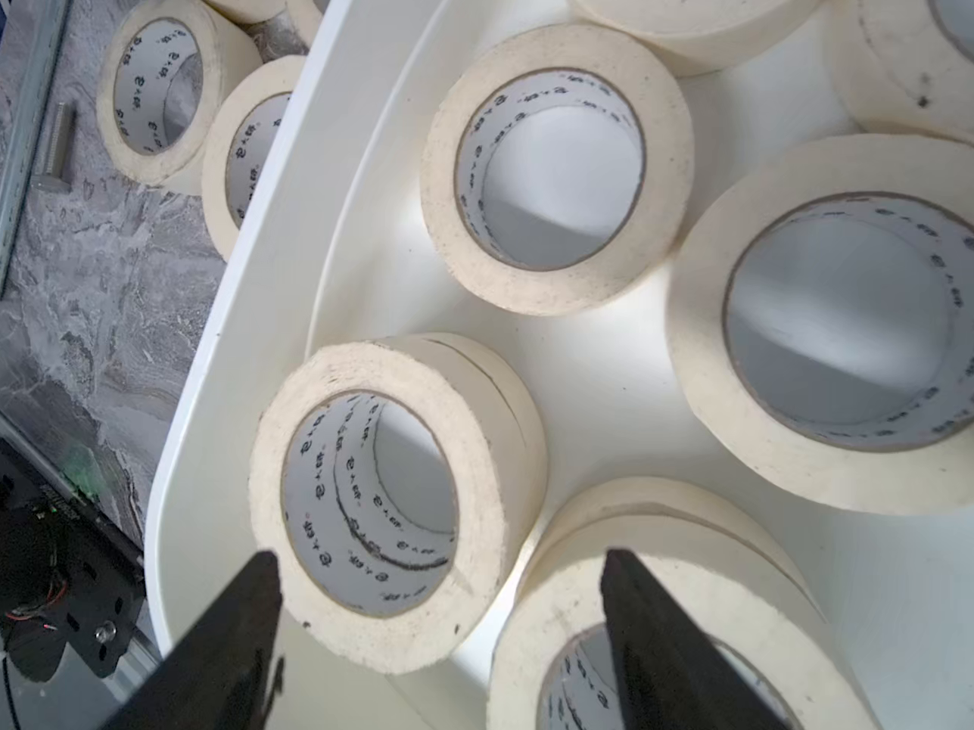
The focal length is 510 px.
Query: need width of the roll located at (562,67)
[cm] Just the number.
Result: 11.6
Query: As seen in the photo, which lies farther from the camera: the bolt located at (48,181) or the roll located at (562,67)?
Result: bolt
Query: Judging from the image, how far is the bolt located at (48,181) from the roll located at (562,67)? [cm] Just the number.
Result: 39.8
